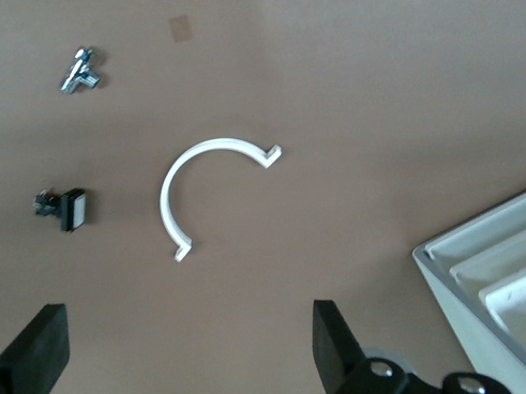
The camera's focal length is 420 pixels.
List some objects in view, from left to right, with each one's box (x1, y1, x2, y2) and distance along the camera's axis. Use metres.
1. black plastic part: [60, 188, 85, 231], 0.525 m
2. shiny metal pipe fitting: [60, 47, 101, 94], 0.502 m

